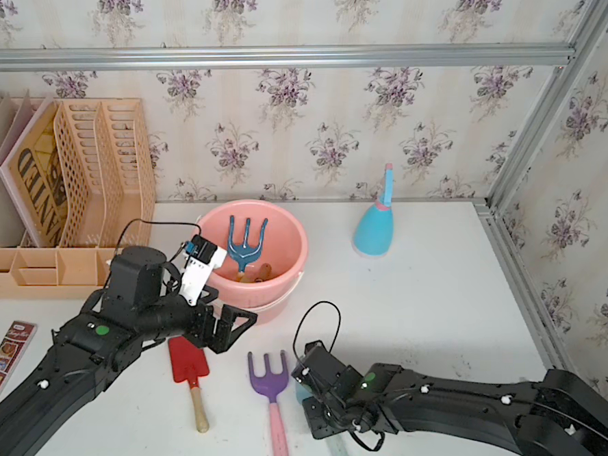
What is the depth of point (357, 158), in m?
1.19
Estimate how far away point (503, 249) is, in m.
1.17
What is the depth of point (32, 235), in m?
0.99
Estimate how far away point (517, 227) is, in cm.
121.4
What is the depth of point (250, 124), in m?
1.12
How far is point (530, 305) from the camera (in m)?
1.07
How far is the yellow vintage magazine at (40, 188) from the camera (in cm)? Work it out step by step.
Opposite edges: (32, 132), (47, 244)
Real size ~ 22.6 cm
Size in pixels = sqrt((47 - 32)**2 + (244 - 132)**2) = 113 px
Focal length ~ 500 px
Depth = focal length * real size / size in pixels = 500 * 22.6 / 113 = 100.0 cm
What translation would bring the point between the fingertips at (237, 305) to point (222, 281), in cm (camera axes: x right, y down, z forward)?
-2.6, -3.3, 8.7
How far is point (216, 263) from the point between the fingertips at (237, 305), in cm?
10.6
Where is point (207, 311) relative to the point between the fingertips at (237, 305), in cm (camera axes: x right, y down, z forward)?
-3.9, -0.4, -10.3
